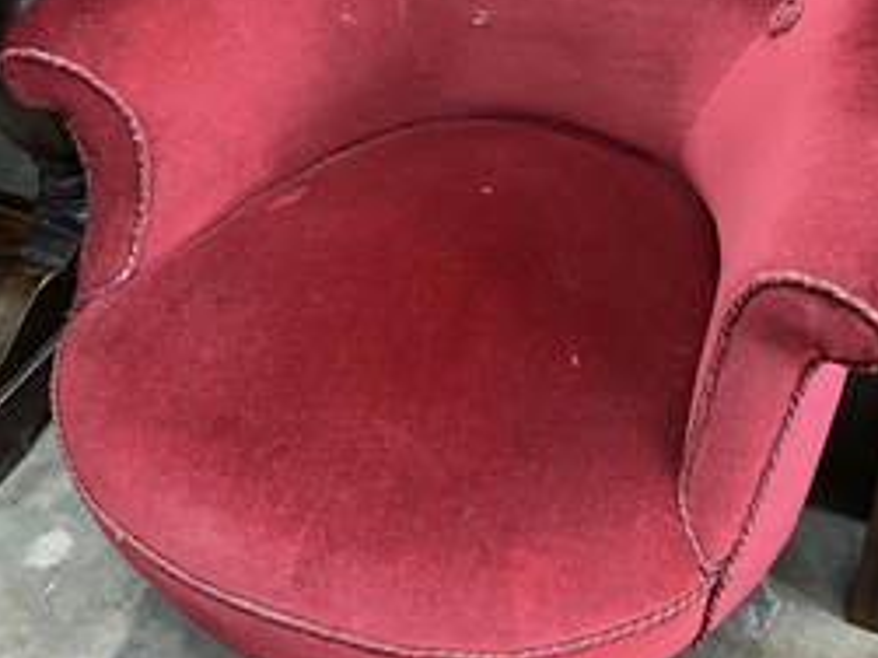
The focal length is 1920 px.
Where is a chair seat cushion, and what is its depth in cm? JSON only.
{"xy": [418, 414], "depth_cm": 137.8}
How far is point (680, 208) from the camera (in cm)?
158.5
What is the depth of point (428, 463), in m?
1.35
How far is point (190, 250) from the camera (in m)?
1.52
